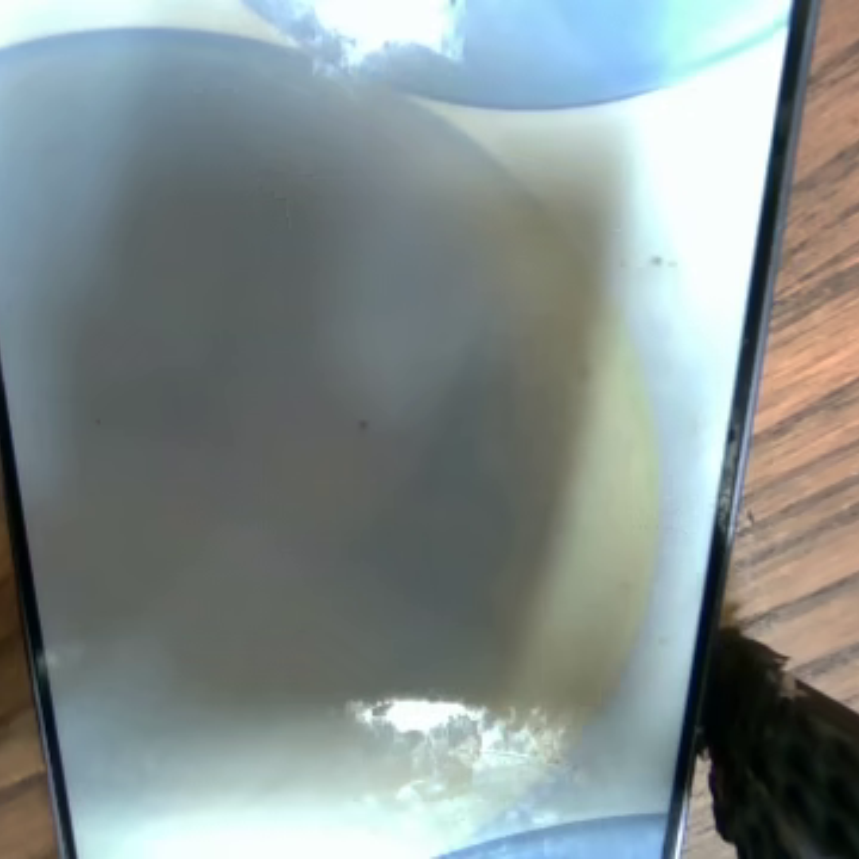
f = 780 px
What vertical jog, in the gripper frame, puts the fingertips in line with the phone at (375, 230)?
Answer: Up by 0.056 m
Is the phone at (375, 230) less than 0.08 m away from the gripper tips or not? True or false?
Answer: True
